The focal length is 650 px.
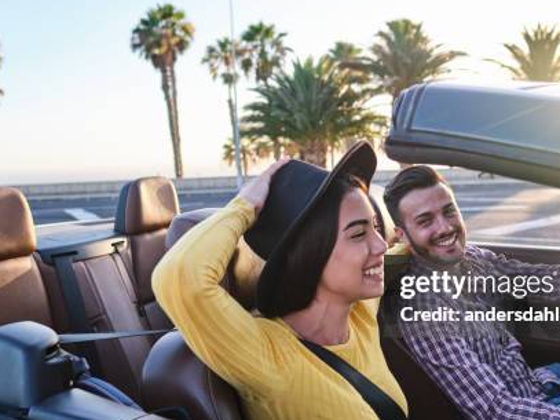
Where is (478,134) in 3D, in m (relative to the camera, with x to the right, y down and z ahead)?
(0.37, -0.14, 1.20)

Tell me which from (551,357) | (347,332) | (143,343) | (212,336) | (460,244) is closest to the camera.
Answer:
(212,336)

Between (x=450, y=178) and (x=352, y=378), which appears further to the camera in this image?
(x=450, y=178)

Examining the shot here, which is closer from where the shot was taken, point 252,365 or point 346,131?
point 252,365

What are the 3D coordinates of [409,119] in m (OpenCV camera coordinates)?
(0.25, -0.18, 1.25)

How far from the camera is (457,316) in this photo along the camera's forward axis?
7.28 feet

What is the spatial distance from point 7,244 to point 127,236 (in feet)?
3.85

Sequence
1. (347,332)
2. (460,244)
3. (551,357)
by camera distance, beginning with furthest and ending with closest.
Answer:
(551,357) > (460,244) > (347,332)

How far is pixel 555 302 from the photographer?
291cm

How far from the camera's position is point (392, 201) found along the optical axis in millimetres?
2425

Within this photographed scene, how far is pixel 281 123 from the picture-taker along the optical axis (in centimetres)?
2453

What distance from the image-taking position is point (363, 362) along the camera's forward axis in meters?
1.88

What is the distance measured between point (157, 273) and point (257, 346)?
313 mm

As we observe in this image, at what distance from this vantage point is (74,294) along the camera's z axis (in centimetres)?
365

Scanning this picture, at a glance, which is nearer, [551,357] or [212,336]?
[212,336]

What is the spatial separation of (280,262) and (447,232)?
841 mm

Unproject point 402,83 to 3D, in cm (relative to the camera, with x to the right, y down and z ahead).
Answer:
(480, -496, 2540)

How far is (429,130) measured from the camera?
1234mm

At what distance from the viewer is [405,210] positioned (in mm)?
2383

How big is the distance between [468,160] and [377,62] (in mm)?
25977

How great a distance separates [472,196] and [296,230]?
59.1 ft

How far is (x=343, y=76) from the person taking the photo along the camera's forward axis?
25.5 metres

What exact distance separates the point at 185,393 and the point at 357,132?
23.8 m
